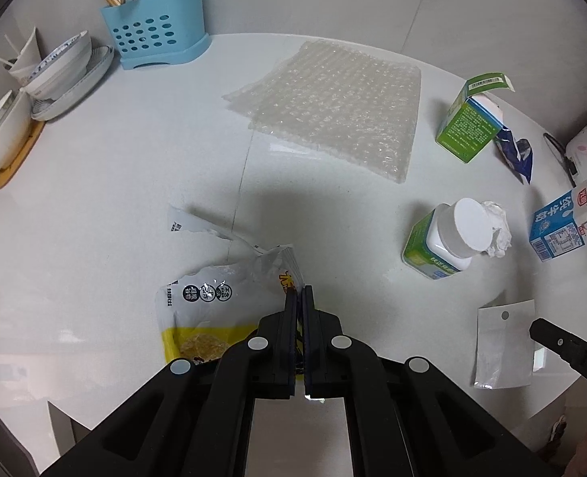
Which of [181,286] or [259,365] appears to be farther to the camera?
[181,286]

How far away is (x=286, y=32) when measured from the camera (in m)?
0.294

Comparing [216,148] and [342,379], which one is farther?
[216,148]

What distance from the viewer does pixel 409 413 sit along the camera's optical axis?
52 mm

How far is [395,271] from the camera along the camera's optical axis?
183 mm

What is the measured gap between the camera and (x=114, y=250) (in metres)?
0.175

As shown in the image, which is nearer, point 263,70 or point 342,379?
point 342,379

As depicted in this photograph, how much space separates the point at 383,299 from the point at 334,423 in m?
0.102

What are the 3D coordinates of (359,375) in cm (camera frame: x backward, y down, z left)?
(-6.1, 3.9, -1.9)

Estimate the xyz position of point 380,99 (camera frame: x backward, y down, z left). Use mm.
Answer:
(-249, -167, -103)

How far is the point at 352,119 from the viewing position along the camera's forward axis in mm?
233

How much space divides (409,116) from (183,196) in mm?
260

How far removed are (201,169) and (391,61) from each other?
327 millimetres

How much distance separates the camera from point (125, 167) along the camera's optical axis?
0.202 metres

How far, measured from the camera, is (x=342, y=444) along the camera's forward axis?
0.136m

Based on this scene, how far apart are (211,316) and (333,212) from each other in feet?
0.400

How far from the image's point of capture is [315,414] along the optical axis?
144 millimetres
